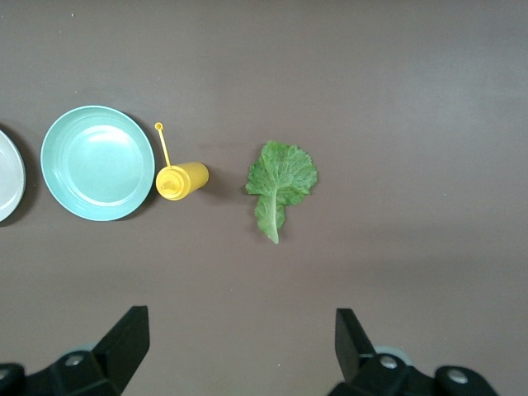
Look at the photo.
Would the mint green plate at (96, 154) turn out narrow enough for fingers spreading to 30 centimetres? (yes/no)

yes

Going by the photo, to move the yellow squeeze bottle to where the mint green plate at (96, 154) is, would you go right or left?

left

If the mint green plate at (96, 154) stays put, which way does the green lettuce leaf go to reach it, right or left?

left

